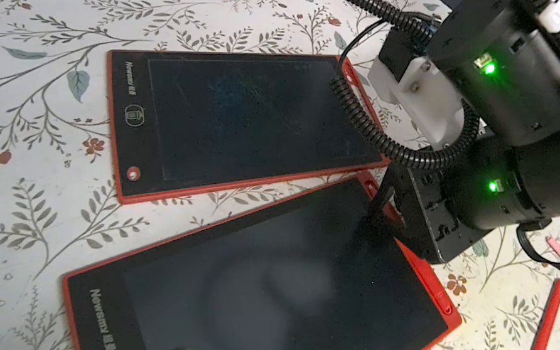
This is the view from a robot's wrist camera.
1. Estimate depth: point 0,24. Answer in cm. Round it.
40 cm.
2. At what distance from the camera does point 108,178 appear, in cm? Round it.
34 cm.
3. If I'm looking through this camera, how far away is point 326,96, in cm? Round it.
42 cm.
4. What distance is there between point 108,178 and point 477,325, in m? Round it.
0.29 m.
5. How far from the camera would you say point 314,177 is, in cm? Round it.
37 cm.
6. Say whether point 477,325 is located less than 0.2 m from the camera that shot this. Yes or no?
No.
